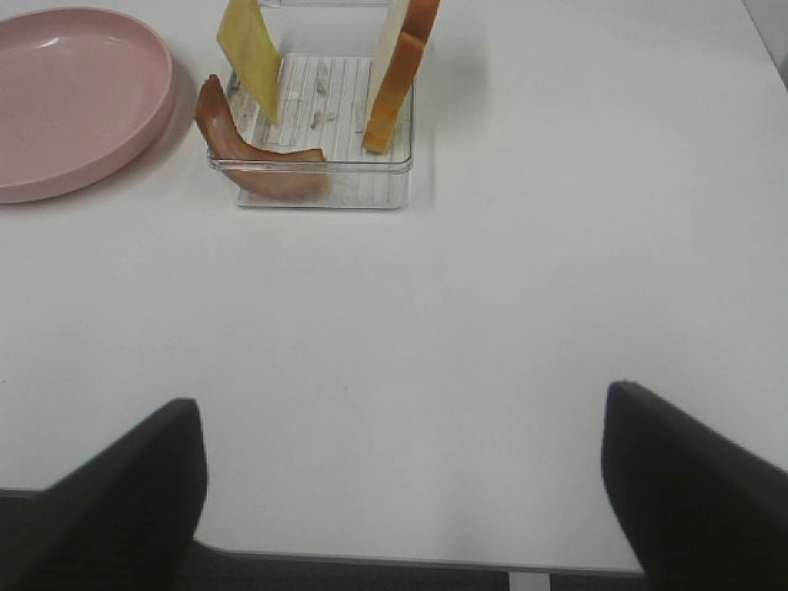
Measured only along the gripper's pointing direction, how far away from the fingertips is the top bread slice?
a) 22.0 in b) 12.0 in c) 40.2 in d) 73.6 in
b

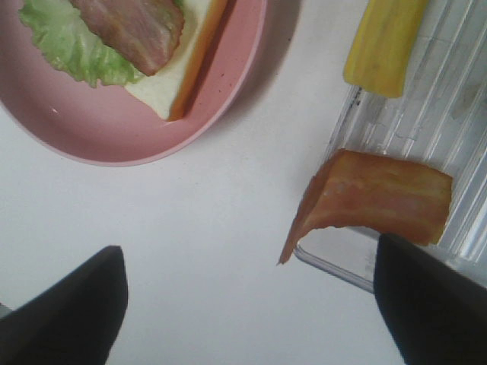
Measured only along the gripper's pointing direction, how far away from the fingertips is the food tray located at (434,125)?
a) 3.9 in b) 6.7 in c) 2.3 in d) 11.6 in
a

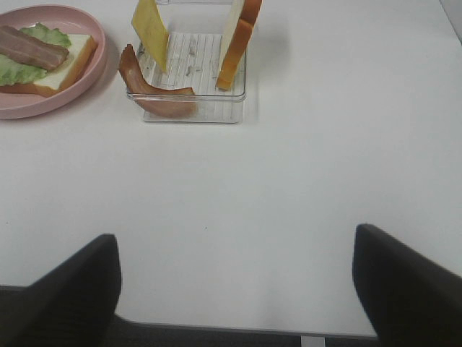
Measured only along the gripper's pointing direction, how far away from the fingertips is the cheese located at (146,22)?
a) 15.2 in b) 27.0 in
a

